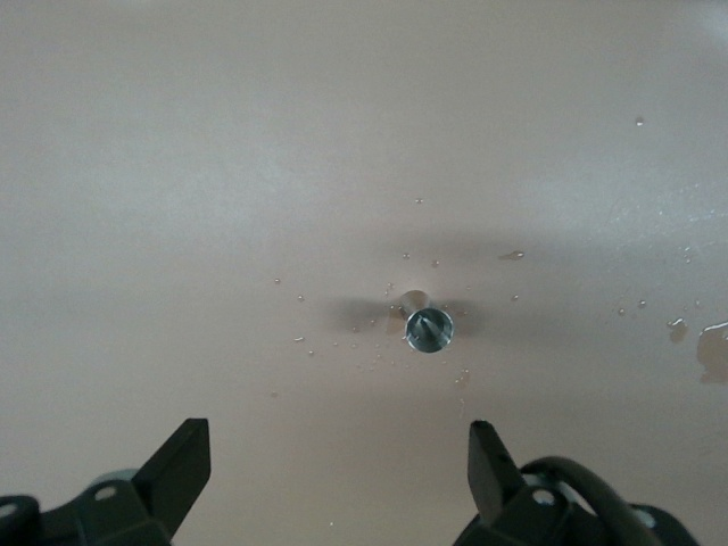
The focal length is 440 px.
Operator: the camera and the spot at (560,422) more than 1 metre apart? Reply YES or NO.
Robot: NO
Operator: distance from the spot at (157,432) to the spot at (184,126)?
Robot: My estimate is 0.39 metres.
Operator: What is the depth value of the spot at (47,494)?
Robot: I'd estimate 0.59 metres.
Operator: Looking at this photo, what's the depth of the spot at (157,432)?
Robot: 0.58 metres.
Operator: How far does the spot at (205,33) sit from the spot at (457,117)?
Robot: approx 0.31 metres
